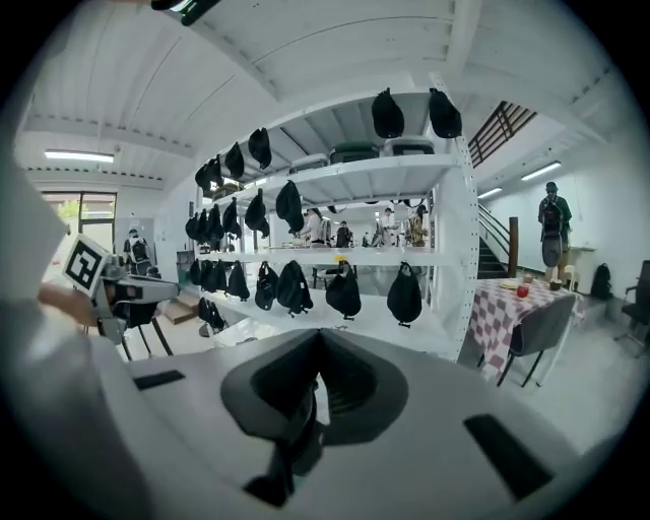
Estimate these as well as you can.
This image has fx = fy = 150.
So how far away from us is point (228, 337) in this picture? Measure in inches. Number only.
51.4
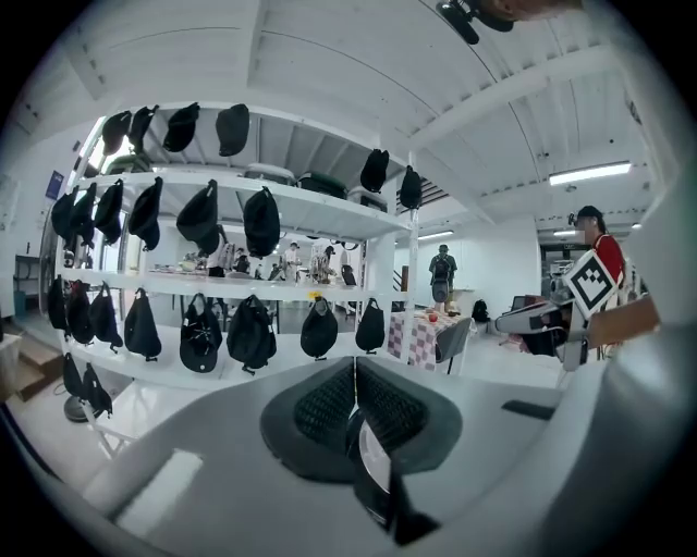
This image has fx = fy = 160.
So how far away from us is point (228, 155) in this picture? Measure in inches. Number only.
19.1
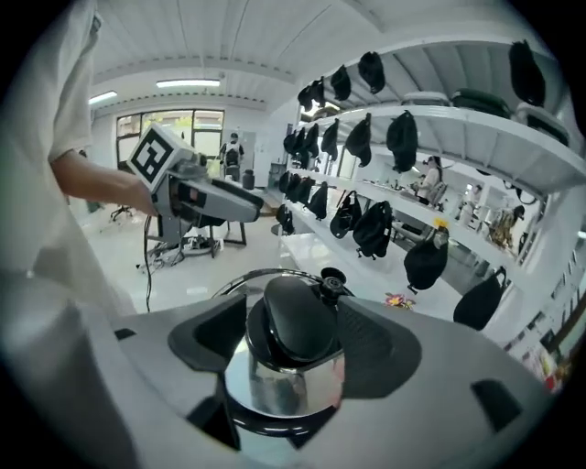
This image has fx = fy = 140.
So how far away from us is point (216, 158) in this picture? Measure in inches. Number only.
144.7
